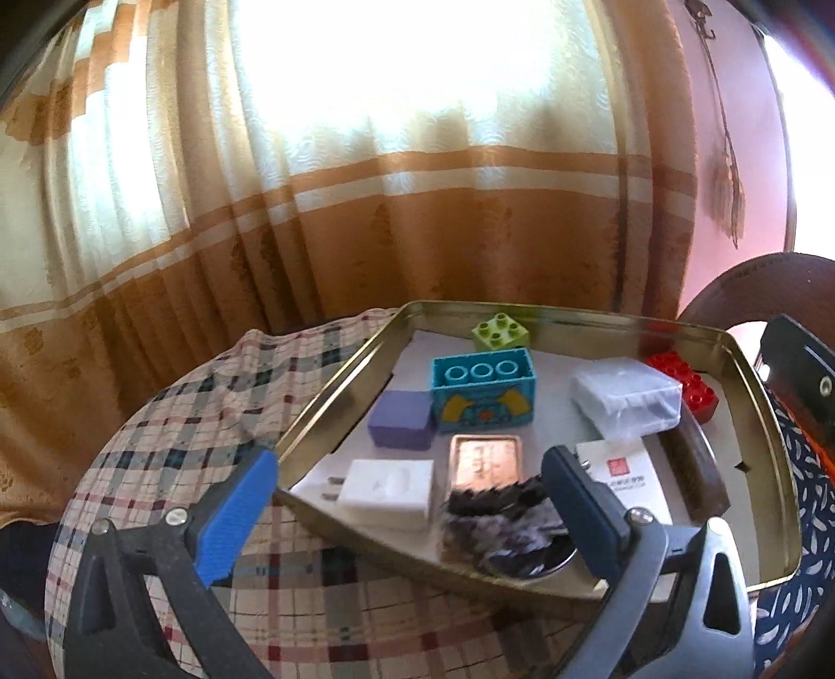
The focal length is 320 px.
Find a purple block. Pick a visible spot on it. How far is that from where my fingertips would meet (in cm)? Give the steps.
Where the fingertips would meet: pixel (407, 440), depth ≈ 13.1 cm
Purple block: pixel (401, 423), depth ≈ 20.0 cm
Ahead = object depth - fingertip depth = 20.0 - 13.1 = 6.9 cm
Right of the fingertips ≈ -0.4 cm
Down from the fingertips ≈ 0.7 cm
Distance = √(ahead² + right² + down²) = √(6.9² + (-0.4)² + 0.7²) = 6.9 cm
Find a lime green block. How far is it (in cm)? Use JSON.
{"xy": [497, 333], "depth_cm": 22.0}
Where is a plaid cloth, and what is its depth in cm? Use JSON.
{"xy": [314, 609], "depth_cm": 12.7}
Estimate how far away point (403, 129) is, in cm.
37.2
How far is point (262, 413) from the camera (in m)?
0.270
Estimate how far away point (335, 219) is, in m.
0.488
